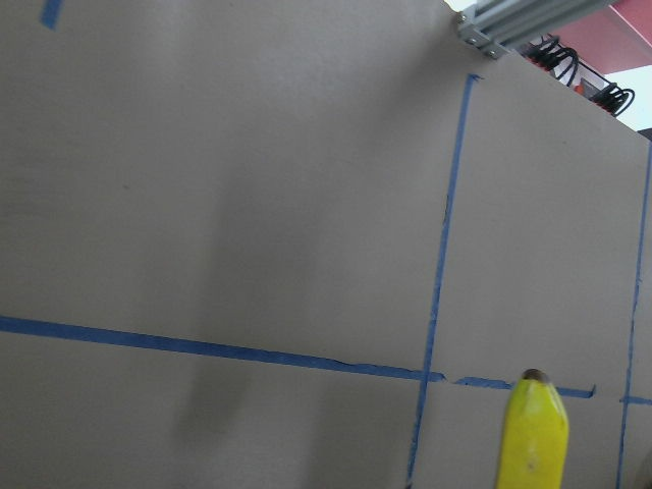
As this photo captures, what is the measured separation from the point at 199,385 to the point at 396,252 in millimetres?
227

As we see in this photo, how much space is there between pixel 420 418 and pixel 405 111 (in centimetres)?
31.7

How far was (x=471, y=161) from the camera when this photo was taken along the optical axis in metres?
0.54

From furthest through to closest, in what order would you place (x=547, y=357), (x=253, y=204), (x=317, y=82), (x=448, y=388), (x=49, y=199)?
(x=547, y=357) > (x=448, y=388) > (x=317, y=82) > (x=253, y=204) > (x=49, y=199)

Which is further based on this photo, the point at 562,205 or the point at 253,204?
the point at 562,205

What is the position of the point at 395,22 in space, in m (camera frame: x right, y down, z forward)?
(0.071, -0.231, 0.488)

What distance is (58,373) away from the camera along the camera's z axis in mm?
327

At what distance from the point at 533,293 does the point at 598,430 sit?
23.5 cm

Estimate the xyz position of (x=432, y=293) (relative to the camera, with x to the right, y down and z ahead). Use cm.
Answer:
(11.2, 4.9, 50.3)

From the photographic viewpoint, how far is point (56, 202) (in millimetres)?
329

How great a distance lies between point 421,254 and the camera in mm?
497

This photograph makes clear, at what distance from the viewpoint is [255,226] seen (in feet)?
1.32

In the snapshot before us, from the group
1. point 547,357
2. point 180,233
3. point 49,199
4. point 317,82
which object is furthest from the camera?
point 547,357

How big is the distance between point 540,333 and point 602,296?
0.14 m

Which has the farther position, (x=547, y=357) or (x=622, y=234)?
(x=622, y=234)

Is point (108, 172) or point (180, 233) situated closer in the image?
point (108, 172)

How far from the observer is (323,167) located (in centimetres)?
43.9

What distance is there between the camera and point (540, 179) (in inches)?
23.64

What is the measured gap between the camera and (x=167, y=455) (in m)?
0.36

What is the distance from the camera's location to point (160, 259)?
1.193ft

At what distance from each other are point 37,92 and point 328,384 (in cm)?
32.7

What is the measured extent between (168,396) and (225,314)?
0.247ft

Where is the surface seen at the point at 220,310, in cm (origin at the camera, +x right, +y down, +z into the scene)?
(-8.6, 5.1, 38.6)
